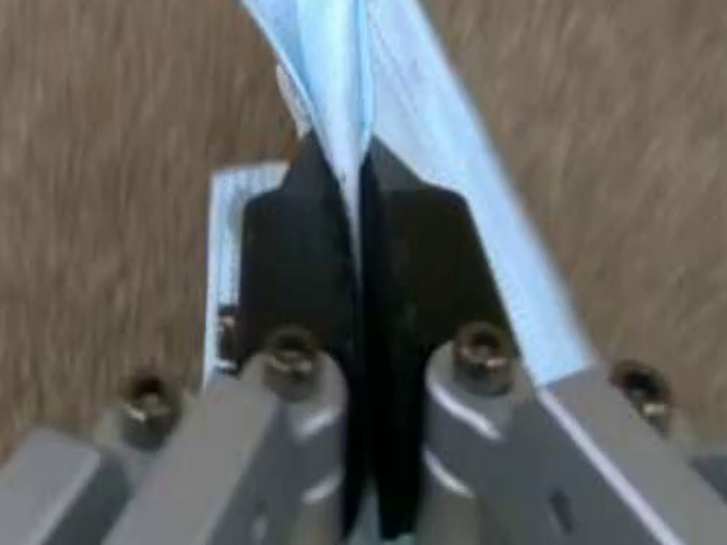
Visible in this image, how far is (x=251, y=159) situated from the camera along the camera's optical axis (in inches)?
6.15

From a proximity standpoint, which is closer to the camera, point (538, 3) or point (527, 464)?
point (527, 464)

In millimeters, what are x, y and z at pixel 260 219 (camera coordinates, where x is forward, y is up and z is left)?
(116, 7, 17)

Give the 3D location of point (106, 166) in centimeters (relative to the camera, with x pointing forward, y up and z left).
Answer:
(15.3, 1.8, 5.7)

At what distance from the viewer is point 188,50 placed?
159 millimetres

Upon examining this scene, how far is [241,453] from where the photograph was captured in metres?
0.077

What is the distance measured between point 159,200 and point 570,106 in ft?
0.305

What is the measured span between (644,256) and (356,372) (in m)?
0.085

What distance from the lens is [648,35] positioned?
6.65 inches

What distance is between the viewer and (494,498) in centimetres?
9.4

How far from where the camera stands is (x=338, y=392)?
95 millimetres

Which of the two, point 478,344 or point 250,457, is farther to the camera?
point 478,344

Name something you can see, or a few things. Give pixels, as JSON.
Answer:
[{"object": "pale blue face mask", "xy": [329, 33]}]

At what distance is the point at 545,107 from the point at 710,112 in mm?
37

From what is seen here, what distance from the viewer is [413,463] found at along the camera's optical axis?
103 millimetres

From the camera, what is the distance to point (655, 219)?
6.38 inches

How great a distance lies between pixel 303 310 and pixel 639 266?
0.088 m
